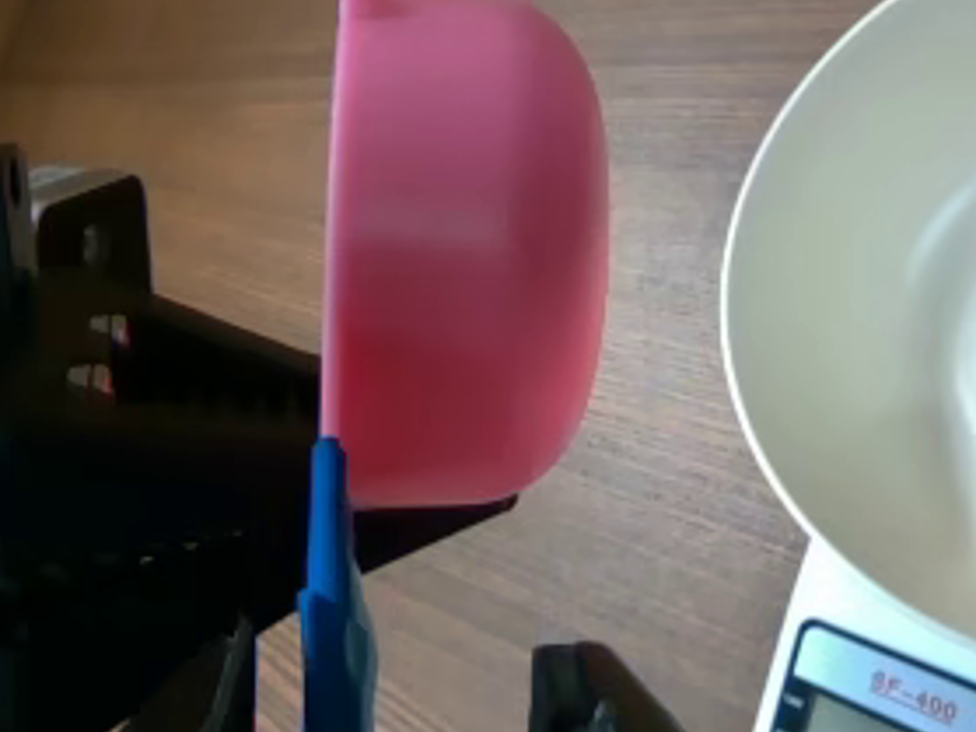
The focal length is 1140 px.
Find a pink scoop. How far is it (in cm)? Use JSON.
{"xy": [470, 134], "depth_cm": 12.6}
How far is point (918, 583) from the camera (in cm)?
24.7
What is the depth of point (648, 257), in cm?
42.5
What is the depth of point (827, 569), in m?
0.323
